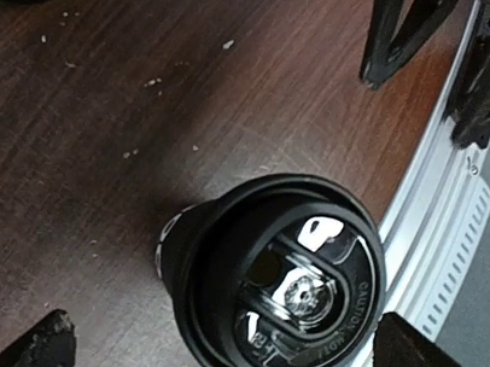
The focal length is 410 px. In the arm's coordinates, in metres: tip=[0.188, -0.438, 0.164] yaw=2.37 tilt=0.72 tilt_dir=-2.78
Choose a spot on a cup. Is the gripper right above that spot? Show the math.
Cup: at (270, 267)
Going straight down, the gripper lands at: (183, 306)
Offset right in the image ≈ 0.026 m
Offset up in the image ≈ 0.014 m
Image right, in the arm's axes = (cos(yaw), sin(yaw)) = (cos(2.37), sin(2.37)) = (-0.717, 0.697)
Image up, in the arm's axes = (-sin(yaw), cos(yaw)) = (-0.697, -0.717)
Move = offset right * image right + offset up * image up = 0.026 * (-0.717, 0.697) + 0.014 * (-0.697, -0.717) = (-0.028, 0.008) m
New position = tip + move = (0.188, -0.438) + (-0.028, 0.008) = (0.160, -0.430) m
Length of the move = sqrt((-0.028)^2 + 0.008^2) = 0.029 m
Lined up (within 0.02 m)? 0.029 >= 0.02, so no
